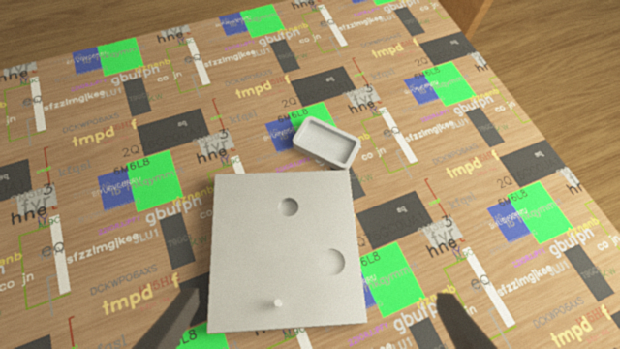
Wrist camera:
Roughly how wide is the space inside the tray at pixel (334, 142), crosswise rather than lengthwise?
4 centimetres

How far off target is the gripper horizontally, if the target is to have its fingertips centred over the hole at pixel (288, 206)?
12 centimetres

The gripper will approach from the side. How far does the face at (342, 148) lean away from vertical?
90 degrees

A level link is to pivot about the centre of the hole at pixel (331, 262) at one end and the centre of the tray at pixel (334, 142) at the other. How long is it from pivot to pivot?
14 centimetres

